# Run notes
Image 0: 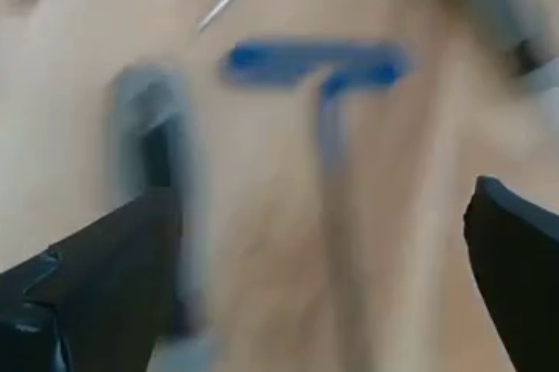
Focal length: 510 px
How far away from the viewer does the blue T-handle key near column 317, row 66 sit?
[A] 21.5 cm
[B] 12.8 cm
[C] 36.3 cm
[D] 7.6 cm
A

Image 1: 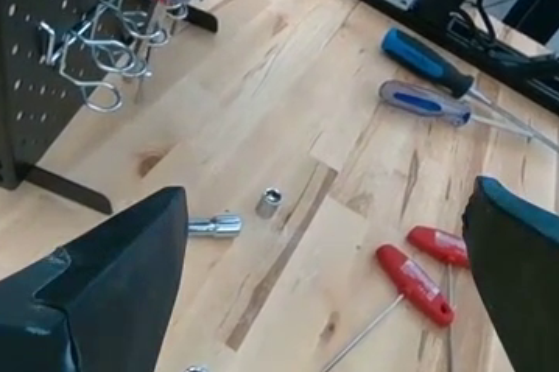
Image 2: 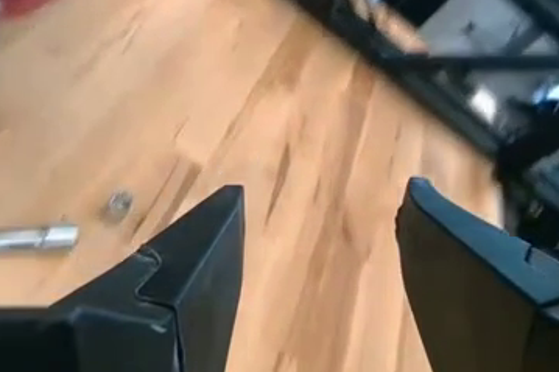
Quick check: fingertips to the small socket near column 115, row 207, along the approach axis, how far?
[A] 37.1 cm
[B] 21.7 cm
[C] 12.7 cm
B

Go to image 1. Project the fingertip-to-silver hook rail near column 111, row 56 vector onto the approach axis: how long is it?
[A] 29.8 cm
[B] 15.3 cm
A

